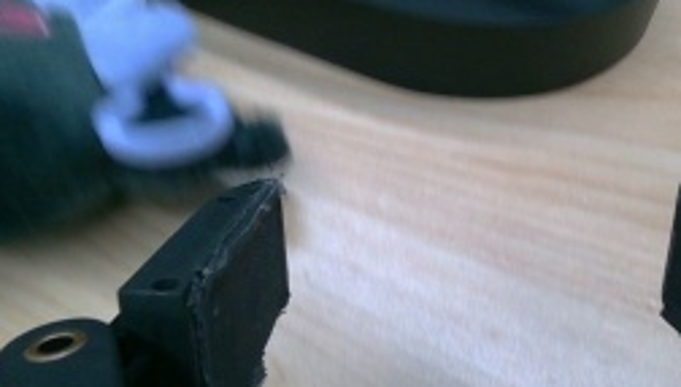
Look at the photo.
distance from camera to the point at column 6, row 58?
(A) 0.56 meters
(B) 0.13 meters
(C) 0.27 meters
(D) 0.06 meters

B

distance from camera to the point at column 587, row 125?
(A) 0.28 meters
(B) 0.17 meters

B

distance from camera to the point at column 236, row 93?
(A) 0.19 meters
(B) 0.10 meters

A

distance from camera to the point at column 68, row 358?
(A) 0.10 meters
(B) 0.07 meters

B

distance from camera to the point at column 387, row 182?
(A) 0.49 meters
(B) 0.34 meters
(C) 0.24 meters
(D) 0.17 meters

D

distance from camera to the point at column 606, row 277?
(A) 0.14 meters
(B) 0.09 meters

A

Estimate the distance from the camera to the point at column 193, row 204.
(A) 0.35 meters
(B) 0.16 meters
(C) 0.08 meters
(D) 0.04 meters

B

